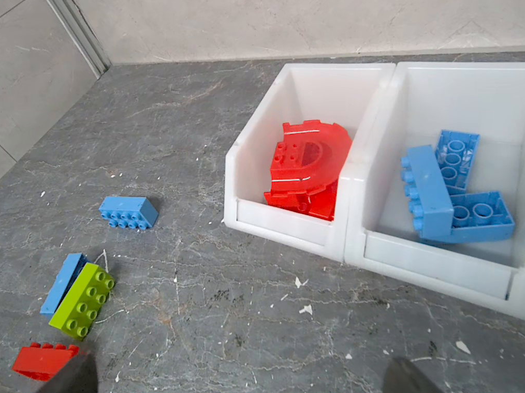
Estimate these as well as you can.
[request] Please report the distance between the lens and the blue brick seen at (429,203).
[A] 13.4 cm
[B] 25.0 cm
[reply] [B] 25.0 cm
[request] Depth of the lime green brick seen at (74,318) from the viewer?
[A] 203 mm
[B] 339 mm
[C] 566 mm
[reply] [B] 339 mm
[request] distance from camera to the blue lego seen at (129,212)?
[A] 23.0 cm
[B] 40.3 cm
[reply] [B] 40.3 cm
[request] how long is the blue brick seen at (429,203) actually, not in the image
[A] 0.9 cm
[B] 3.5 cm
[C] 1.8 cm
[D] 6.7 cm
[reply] [D] 6.7 cm
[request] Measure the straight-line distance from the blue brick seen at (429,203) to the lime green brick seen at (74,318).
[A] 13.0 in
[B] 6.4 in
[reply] [A] 13.0 in
